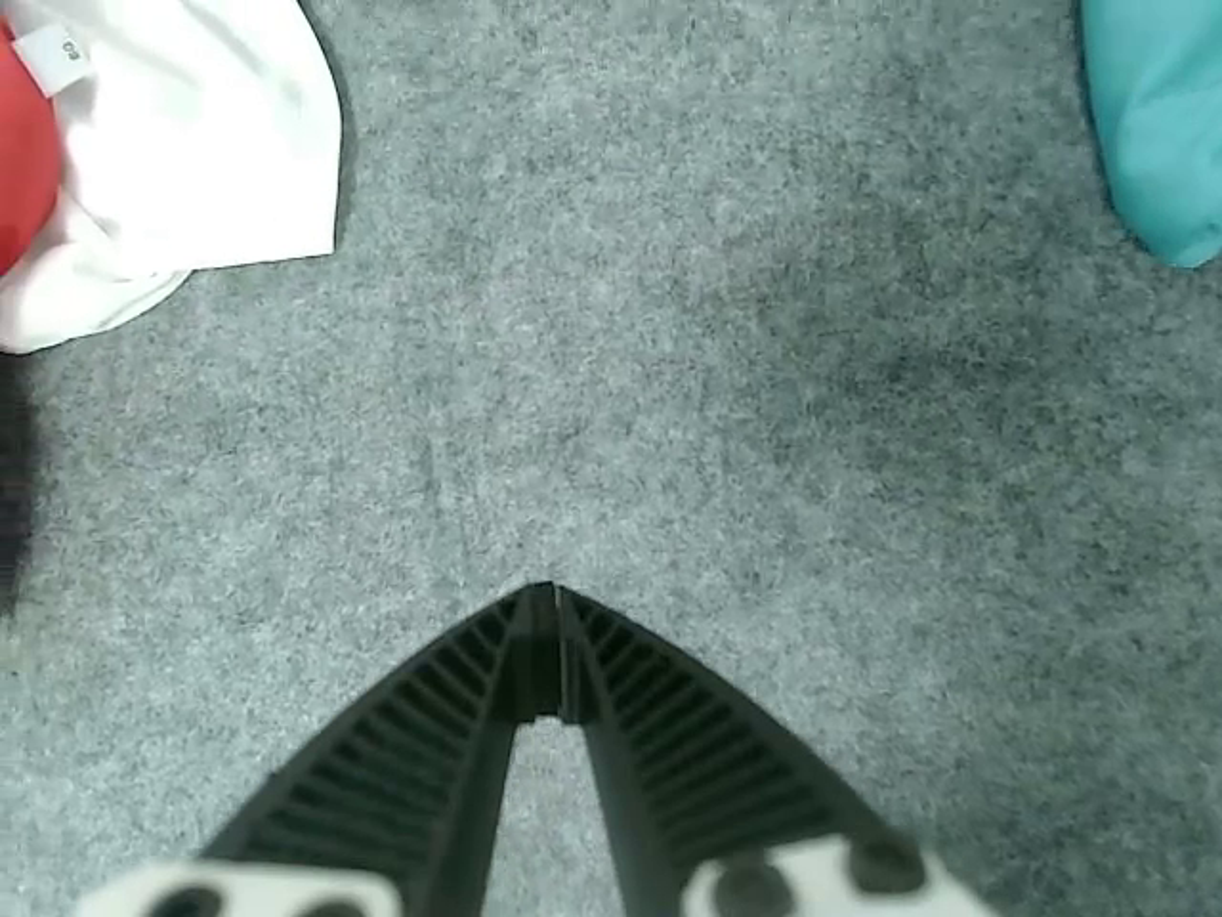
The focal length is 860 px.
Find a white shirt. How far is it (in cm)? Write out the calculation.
Location: (170, 155)
Edges: (65, 176), (338, 176)
Size in pixels = 338 - 65 = 273 px
Actual size ~ 7.7 cm
Distance = focal length * actual size / size in pixels = 860 * 7.7 / 273 = 24.3 cm
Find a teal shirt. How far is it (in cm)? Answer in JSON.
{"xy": [1165, 136], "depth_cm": 20.3}
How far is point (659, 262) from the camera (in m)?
0.244
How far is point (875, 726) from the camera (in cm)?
23.1
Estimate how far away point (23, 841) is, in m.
0.271
